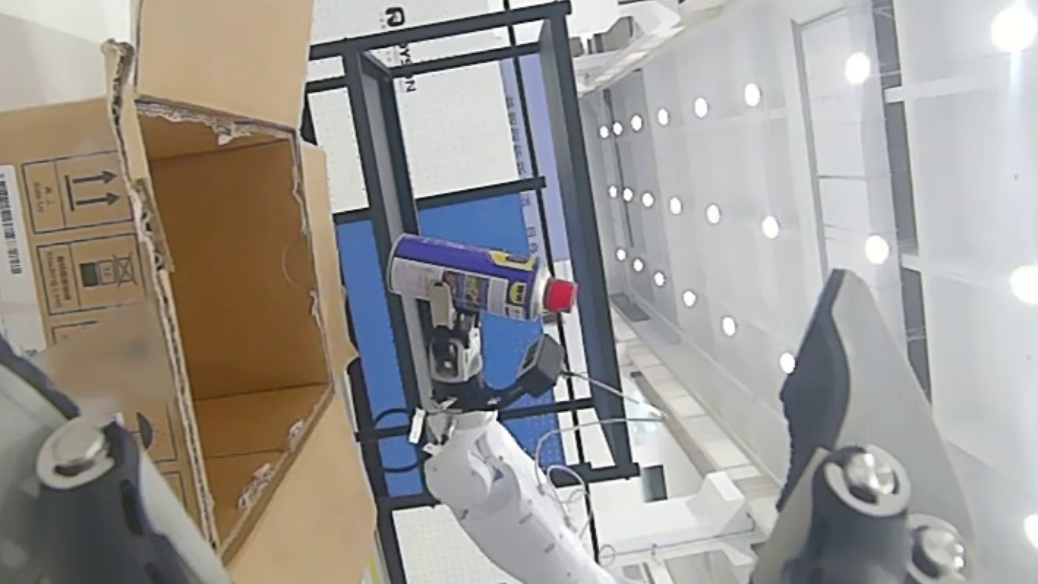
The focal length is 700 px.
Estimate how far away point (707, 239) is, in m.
6.636
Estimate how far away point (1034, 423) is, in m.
4.327
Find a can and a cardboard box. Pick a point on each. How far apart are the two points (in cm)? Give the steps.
Can: at (492, 283), depth ≈ 70.2 cm
Cardboard box: at (148, 234), depth ≈ 31.3 cm
Offset across the image ≈ 16.3 cm
Depth offset = 70.2 − 31.3 = 38.9 cm
Total distance = √(offset across the image² + depth offset²) = √(16.3² + 38.9²) = 42.2 cm
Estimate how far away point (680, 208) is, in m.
6.848
